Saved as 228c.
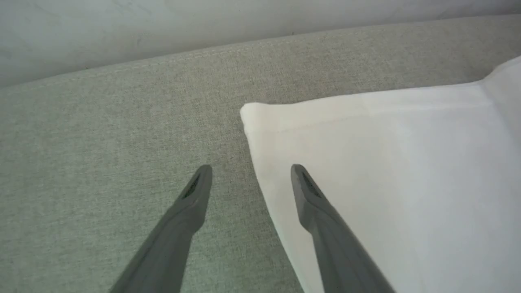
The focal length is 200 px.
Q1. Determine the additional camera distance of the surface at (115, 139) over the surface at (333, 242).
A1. Approximately 7.1 centimeters.

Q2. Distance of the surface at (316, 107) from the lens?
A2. Roughly 14.7 centimeters.

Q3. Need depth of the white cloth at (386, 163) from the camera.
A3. About 13.5 centimeters from the camera.

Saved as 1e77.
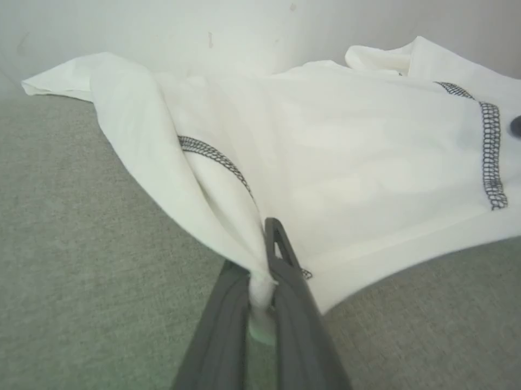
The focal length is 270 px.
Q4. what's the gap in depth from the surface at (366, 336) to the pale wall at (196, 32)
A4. That's about 23.7 centimeters.

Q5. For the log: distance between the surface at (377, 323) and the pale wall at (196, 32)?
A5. They're about 39.7 centimeters apart.

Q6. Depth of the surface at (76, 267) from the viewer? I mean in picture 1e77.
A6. I'd estimate 13.3 centimeters.

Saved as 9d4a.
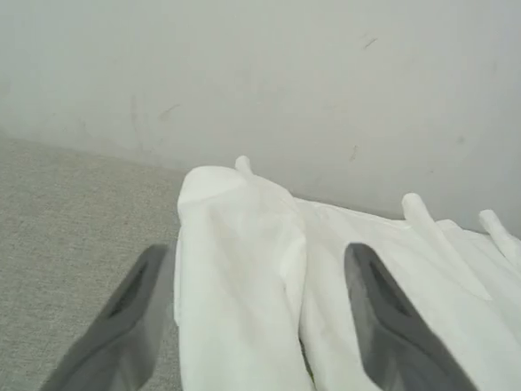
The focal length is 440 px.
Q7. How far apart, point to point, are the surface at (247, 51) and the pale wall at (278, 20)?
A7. The distance is about 4.6 centimeters.

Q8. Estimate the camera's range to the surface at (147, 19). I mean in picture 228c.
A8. It's 22.0 centimeters away.

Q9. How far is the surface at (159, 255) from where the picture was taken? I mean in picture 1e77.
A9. It's about 14.2 centimeters away.

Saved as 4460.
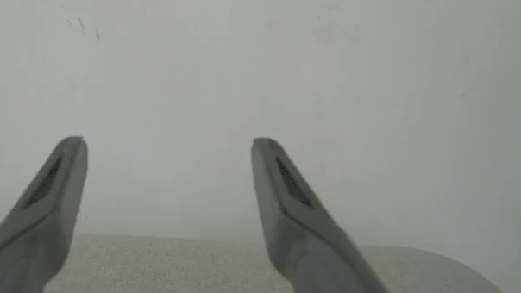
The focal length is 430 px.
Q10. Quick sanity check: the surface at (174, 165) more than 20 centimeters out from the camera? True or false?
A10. true

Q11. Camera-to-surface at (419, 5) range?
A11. Looks like 50.0 centimeters.

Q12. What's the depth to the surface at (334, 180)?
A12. The camera is 58.8 centimeters from the surface at (334, 180).

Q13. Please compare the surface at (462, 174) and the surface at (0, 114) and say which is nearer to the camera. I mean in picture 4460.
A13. The surface at (0, 114), it seems.

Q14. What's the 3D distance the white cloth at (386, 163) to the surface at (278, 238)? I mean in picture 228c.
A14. 8.8 centimeters or so.

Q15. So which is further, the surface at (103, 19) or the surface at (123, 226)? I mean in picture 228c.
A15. The surface at (103, 19), I'd say.

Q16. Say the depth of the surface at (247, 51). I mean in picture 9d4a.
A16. Roughly 47.1 centimeters from the viewpoint.

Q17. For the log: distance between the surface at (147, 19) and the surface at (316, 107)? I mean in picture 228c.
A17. It comes to 21.4 centimeters.

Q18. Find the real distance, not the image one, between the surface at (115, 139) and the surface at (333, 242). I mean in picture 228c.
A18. I'd say 14.2 centimeters.

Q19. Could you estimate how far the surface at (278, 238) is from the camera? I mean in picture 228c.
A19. Maybe 11.9 centimeters.

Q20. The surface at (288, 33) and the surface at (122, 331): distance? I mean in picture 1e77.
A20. My estimate is 43.5 centimeters.

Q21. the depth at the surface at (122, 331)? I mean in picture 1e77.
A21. Depth: 11.5 centimeters.

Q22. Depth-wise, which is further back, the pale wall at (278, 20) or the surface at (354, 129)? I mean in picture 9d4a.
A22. Probably the surface at (354, 129).

